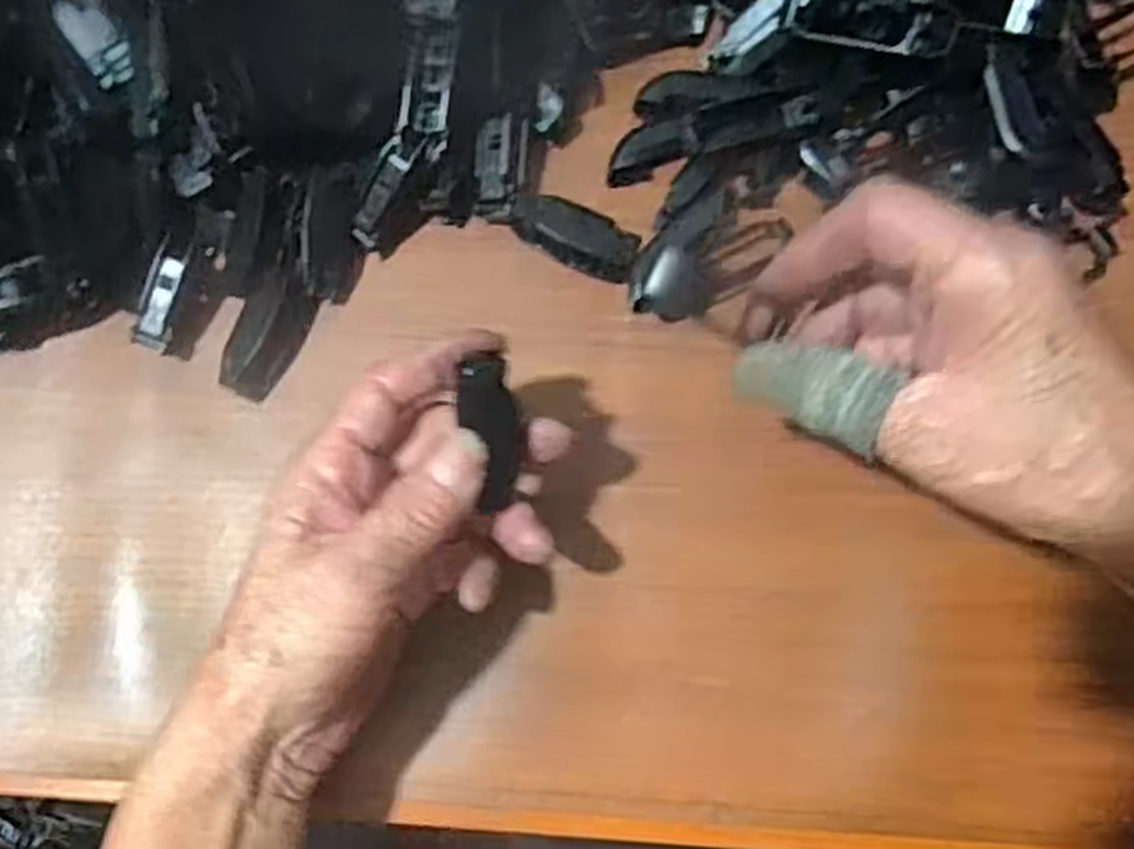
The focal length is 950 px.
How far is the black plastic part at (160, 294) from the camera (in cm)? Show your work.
Endpoints: (172, 250), (148, 348)
Physical span ≈ 3.9 cm
Apparent span = √((172 - 148)² + (348 - 250)²) = 101 px
Distance = focal length × physical span / apparent span = 950 × 3.9 / 101 = 36.7 cm
